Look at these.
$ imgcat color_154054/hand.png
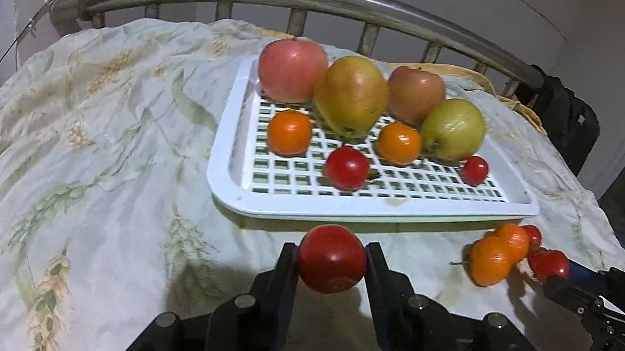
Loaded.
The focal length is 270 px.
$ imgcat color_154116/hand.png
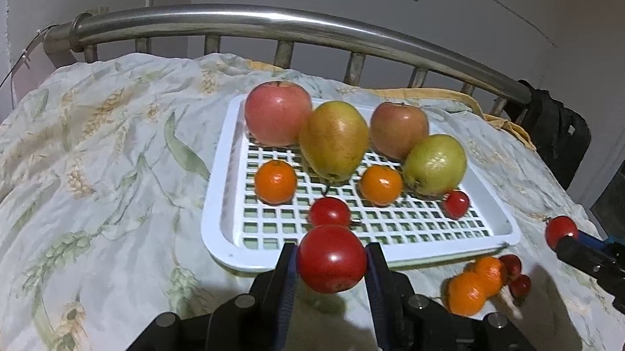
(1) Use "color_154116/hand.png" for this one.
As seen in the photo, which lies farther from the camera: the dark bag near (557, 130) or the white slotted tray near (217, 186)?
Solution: I'd go with the dark bag.
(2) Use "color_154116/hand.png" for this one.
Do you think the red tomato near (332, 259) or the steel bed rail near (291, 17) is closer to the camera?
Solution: The red tomato, by the look of it.
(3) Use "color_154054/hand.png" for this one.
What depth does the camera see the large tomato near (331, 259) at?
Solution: Roughly 10.3 centimetres from the viewpoint.
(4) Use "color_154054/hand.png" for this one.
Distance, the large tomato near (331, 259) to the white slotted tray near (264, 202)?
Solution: Just about 5.9 centimetres.
